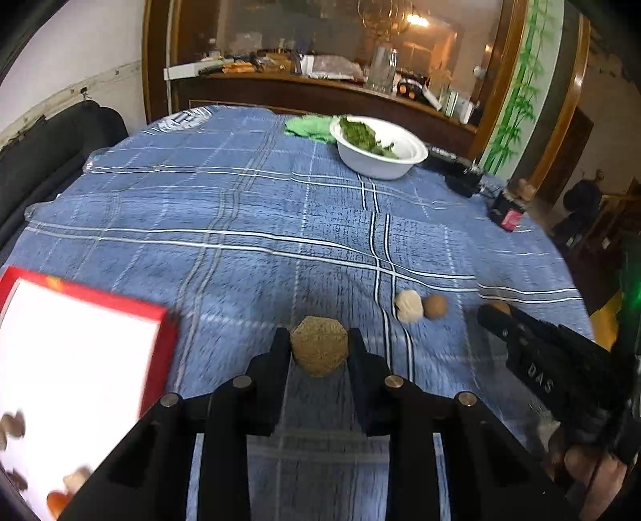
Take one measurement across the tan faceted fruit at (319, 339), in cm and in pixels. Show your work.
Real size ≈ 2.7 cm
Opposite edges: (319, 316), (319, 377)
Size in the image = 377 − 316 = 61 px
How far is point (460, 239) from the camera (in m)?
0.239
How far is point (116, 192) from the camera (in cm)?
22.0
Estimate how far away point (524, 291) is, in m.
0.216
